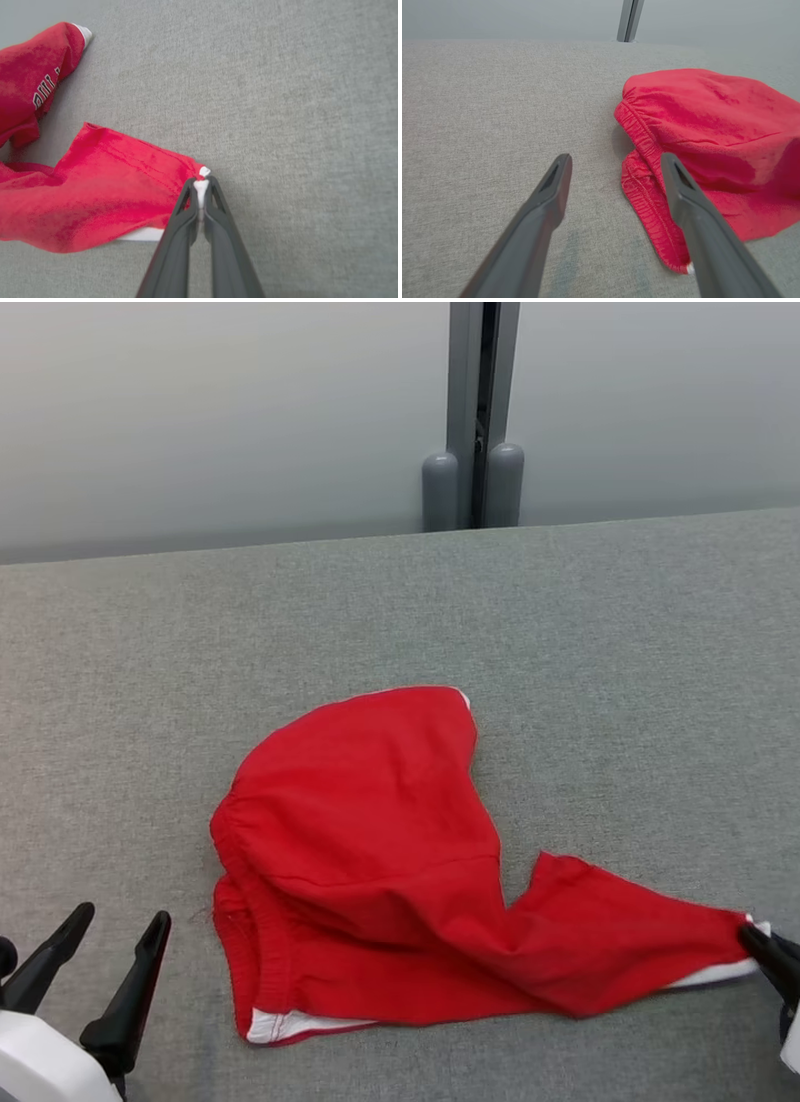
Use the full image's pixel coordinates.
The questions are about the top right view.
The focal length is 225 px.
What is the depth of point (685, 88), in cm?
21.1
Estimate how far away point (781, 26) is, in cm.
84.9
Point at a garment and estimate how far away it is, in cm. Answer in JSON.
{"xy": [731, 125], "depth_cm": 17.6}
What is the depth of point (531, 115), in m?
0.229
